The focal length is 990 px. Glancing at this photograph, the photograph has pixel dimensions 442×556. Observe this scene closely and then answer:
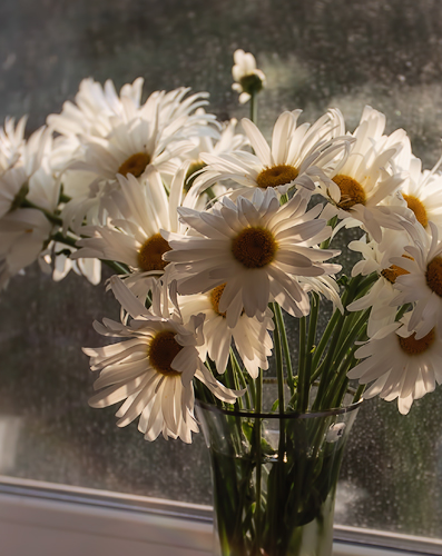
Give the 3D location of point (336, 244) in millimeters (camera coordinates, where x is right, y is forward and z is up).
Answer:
(91, 775, 26)

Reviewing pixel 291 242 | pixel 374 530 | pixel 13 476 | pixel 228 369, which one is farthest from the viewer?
pixel 13 476

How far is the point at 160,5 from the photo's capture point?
0.93 metres

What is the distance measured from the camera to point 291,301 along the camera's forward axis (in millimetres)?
551

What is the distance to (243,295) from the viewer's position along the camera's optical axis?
1.81 ft

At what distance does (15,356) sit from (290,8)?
0.41m

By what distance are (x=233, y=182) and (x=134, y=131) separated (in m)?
0.10

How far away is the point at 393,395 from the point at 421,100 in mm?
305

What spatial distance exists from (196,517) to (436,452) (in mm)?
225

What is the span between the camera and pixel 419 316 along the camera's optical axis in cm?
55

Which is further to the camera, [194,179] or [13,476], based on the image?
[13,476]

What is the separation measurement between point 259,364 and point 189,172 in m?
0.14

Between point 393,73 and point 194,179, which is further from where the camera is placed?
point 393,73

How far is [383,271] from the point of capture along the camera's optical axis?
58 cm

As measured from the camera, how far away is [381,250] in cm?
58

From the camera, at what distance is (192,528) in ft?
2.81

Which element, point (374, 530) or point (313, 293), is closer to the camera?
point (313, 293)

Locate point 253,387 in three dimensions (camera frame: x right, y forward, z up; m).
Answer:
(0.02, 0.65, -0.07)

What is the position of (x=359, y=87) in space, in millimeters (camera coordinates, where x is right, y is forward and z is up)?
(114, 825, 156)

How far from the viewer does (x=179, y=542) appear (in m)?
0.86

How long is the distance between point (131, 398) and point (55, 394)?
1.16ft

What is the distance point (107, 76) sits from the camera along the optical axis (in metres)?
0.95

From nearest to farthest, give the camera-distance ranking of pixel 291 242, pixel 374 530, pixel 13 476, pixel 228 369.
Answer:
pixel 291 242 < pixel 228 369 < pixel 374 530 < pixel 13 476
